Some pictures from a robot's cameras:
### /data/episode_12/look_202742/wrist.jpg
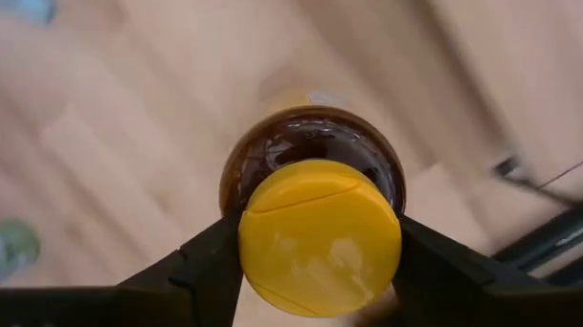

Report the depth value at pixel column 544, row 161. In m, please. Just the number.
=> 0.243
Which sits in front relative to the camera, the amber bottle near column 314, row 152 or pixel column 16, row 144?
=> amber bottle near column 314, row 152
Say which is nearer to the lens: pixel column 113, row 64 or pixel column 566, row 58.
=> pixel column 566, row 58
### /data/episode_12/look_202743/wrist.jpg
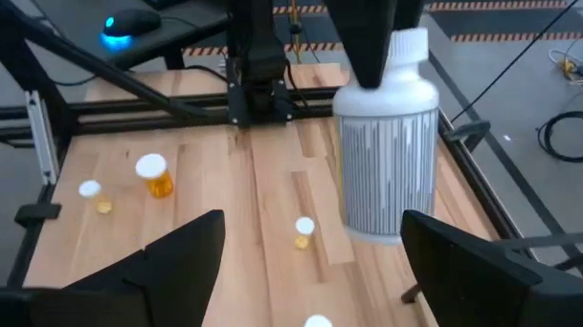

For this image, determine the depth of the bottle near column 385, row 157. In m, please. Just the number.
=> 0.186
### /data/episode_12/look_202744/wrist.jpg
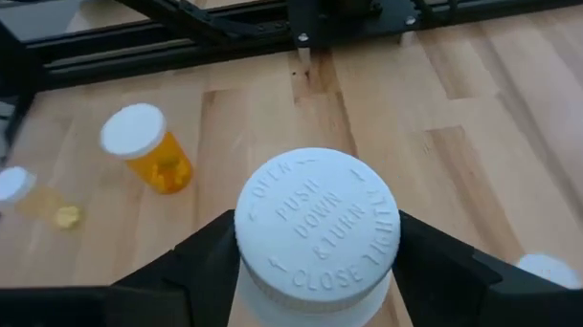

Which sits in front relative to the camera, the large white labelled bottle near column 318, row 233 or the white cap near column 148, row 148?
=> large white labelled bottle
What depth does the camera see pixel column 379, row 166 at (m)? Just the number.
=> 0.253
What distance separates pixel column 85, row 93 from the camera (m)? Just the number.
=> 0.340
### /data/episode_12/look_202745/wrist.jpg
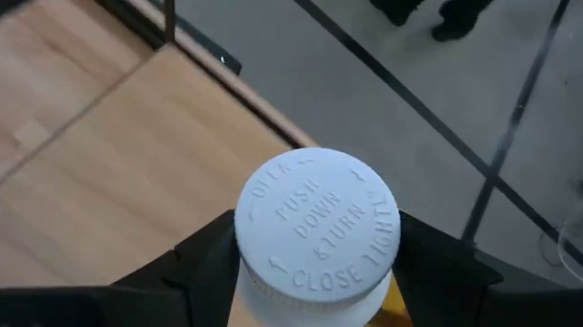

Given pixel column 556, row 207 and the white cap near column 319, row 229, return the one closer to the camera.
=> white cap near column 319, row 229
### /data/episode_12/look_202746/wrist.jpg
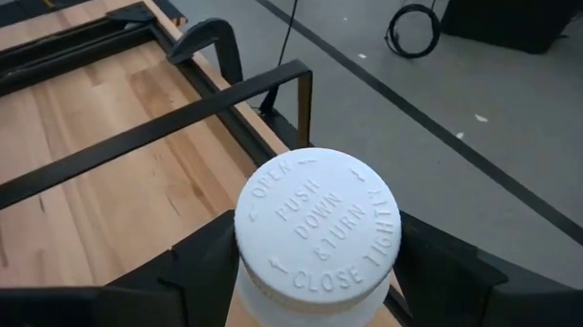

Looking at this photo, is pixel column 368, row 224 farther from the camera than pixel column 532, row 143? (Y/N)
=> N.
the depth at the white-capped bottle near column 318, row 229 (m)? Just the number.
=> 0.092
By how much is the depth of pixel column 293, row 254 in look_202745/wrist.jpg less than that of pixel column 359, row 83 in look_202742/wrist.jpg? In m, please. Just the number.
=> 0.179
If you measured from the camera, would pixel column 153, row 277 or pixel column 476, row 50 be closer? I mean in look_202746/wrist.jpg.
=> pixel column 153, row 277
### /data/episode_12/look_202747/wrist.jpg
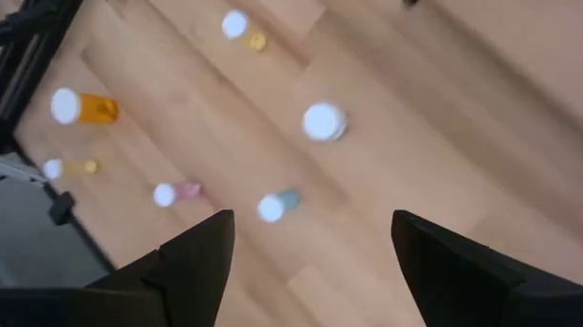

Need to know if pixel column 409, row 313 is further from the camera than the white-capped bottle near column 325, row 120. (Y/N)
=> Y.
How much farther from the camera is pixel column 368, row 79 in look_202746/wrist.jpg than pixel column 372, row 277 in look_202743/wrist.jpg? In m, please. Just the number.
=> 1.234
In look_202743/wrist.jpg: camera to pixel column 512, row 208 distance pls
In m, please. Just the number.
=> 1.549
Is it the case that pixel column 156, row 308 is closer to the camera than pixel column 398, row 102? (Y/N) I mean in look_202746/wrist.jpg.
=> Y.
